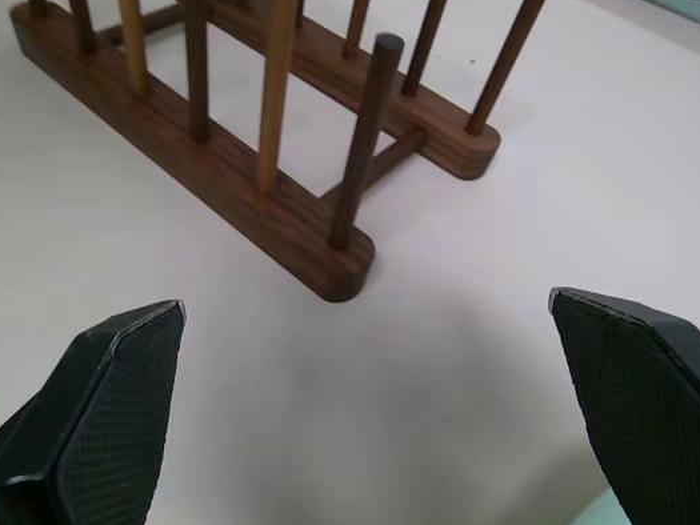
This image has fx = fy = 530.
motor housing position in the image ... No motor housing visible
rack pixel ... (244, 191)
